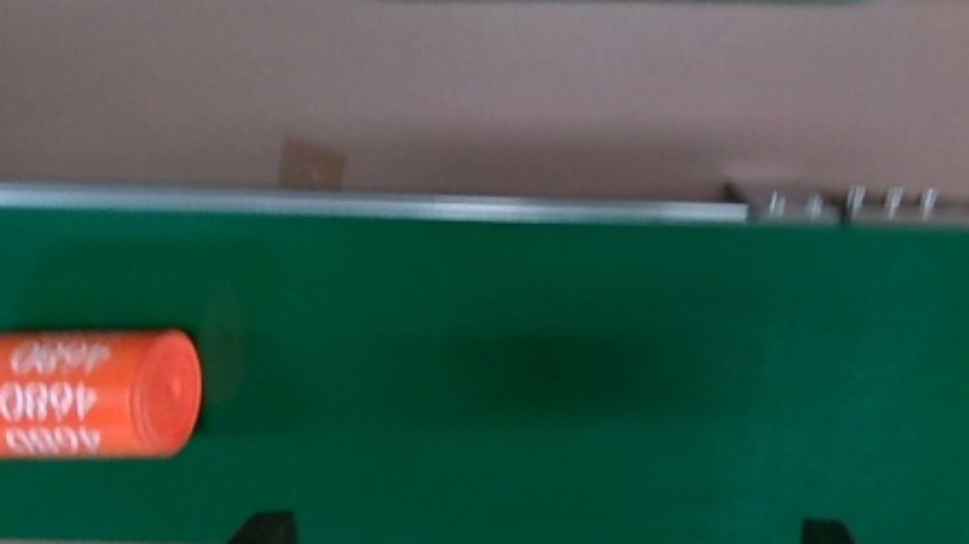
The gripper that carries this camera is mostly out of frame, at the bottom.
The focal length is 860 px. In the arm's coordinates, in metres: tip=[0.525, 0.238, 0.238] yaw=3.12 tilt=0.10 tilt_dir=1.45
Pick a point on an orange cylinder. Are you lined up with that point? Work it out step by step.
Orange cylinder: pixel (25, 392)
Spot straight below the gripper: (585, 289)
Gap right in the image ≈ -0.201 m
Gap up in the image ≈ -0.026 m
Image right, in the arm's axes = (cos(yaw), sin(yaw)) = (cos(3.12), sin(3.12)) = (-1.000, 0.022)
Image up, in the arm's axes = (-sin(yaw), cos(yaw)) = (-0.022, -1.000)
Move = gap right × image right + gap up × image up = -0.201 × (-1.000, 0.022) + (-0.026) × (-0.022, -1.000) = (0.202, 0.022) m
Target = tip + move = (0.525, 0.238) + (0.202, 0.022) = (0.727, 0.260) m
Length of the move = √(0.202² + 0.022²) = 0.203 m
Lined up (within 0.02 m)? 0.203 ≥ 0.02, so no
